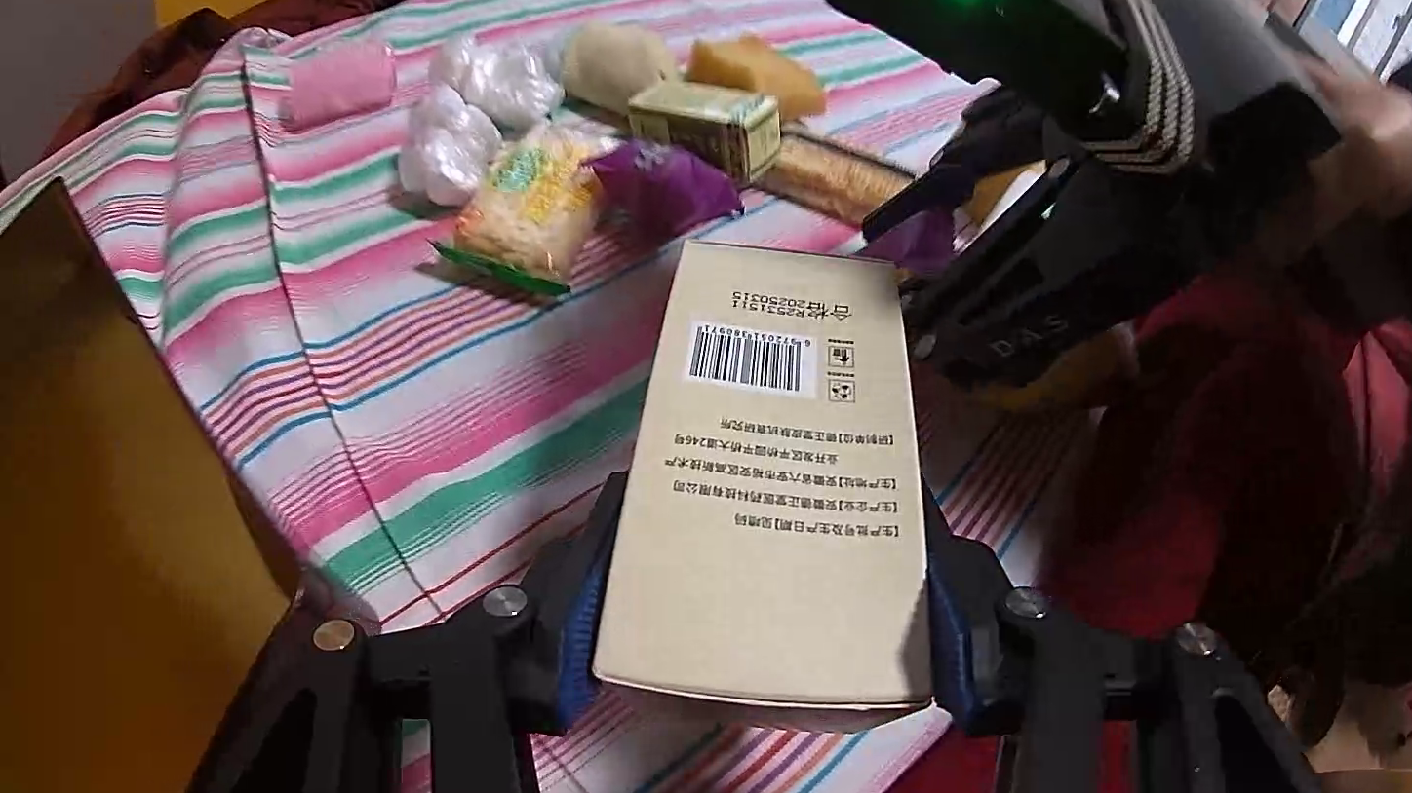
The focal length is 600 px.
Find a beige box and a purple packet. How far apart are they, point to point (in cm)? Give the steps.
Beige box: pixel (764, 592), depth ~ 8.7 cm
Purple packet: pixel (666, 188), depth ~ 23.2 cm
Difference across the image ~ 10.4 cm
Depth difference = 23.2 - 8.7 = 14.5 cm
Total distance = sqrt(difference across the image**2 + depth difference**2) = sqrt(10.4**2 + 14.5**2) = 17.8 cm
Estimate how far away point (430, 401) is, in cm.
17.5
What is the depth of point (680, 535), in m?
0.093
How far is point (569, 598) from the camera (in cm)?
7.7
